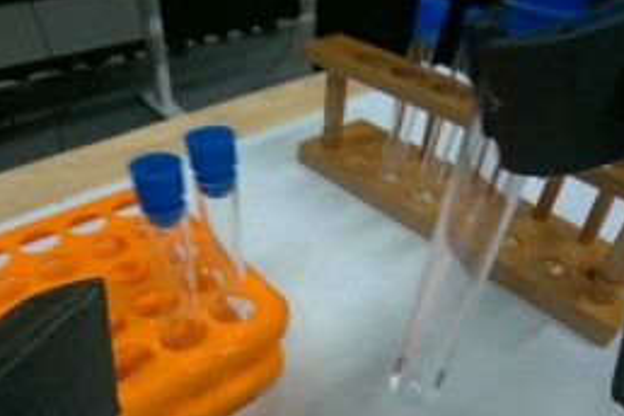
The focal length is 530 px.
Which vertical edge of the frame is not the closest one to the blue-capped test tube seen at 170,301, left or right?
right
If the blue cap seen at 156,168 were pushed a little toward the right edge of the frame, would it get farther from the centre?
no
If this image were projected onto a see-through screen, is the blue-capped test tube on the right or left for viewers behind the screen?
right
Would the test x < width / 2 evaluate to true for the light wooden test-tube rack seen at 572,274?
no
